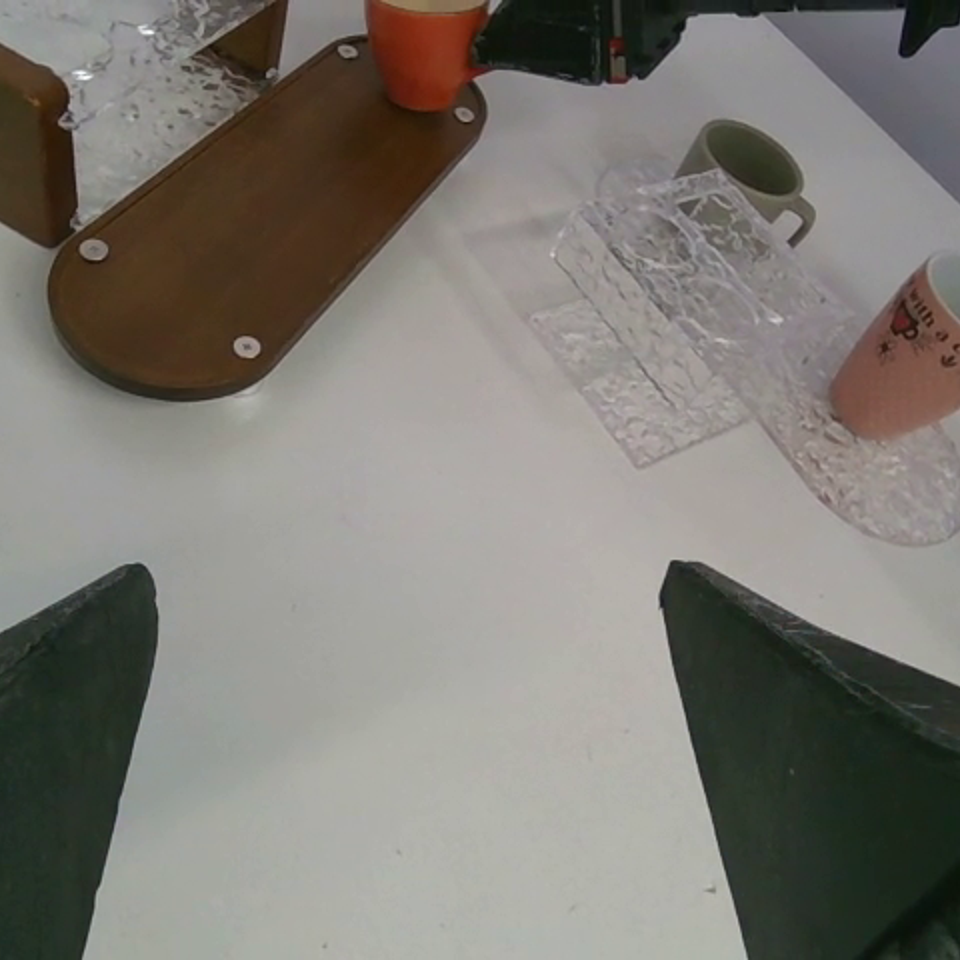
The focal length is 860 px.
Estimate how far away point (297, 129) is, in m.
0.437
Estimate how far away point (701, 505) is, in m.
0.410
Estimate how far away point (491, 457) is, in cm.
39.1
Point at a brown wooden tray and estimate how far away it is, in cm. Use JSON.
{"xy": [201, 275], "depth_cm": 36.7}
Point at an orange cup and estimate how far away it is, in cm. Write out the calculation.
Location: (419, 45)
Opposite edges: (375, 56), (471, 56)
Span in the image = 471 - 375 = 96 px
Actual span ≈ 5.0 cm
Distance from the camera = focal length × actual span / span in the image = 860 × 5.0 / 96 = 44.8 cm
